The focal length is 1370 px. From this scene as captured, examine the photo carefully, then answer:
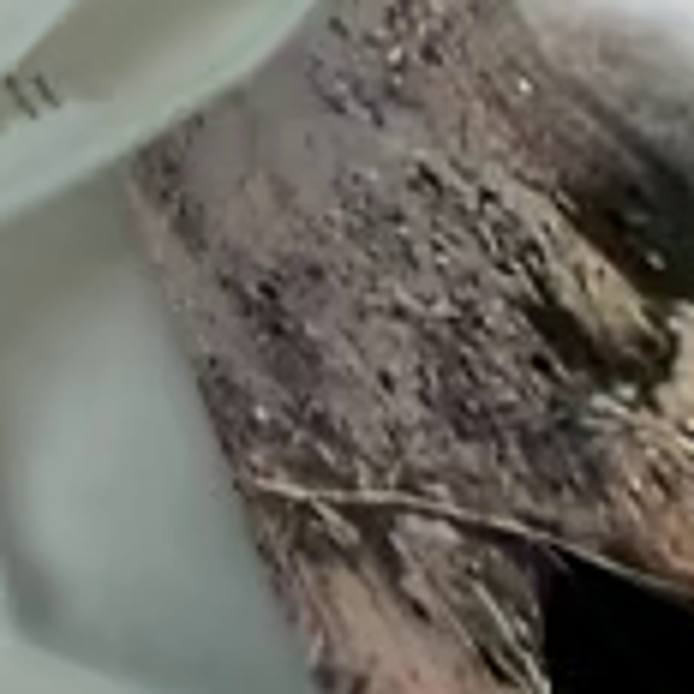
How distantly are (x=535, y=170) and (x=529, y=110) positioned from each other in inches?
0.42

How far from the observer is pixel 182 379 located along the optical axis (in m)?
0.293

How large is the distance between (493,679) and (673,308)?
75mm

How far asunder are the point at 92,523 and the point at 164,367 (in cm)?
4.1

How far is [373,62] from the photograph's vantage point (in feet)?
0.876

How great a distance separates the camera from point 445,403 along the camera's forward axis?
0.860 ft

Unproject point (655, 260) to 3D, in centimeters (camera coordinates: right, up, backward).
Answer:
(5.3, 1.5, -24.5)

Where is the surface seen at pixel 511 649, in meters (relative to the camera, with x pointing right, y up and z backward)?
(0.030, -0.056, -0.255)

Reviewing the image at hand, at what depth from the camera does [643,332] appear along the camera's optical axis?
0.804 feet

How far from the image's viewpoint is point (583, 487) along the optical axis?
0.821 feet

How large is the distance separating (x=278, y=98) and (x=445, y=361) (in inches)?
2.50

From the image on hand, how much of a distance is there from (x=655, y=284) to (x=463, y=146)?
4.4 cm

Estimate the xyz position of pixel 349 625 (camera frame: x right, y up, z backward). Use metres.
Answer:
(0.001, -0.056, -0.272)

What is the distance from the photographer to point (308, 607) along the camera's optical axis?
0.277 meters

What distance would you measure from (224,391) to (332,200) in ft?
0.150

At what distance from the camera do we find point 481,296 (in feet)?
0.848

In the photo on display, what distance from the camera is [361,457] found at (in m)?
0.270

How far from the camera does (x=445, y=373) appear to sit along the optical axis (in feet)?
0.859
